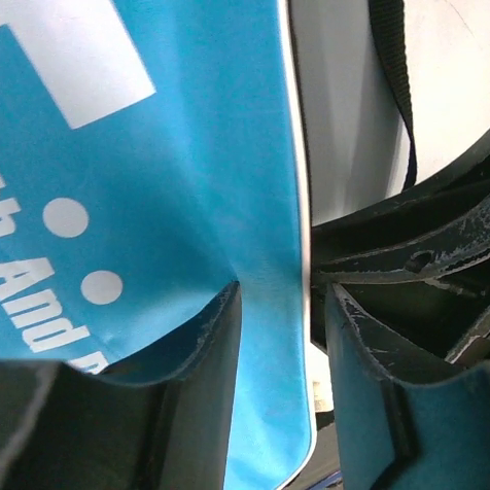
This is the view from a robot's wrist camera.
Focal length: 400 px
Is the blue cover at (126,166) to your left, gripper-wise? yes
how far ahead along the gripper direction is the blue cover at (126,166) ~16 mm
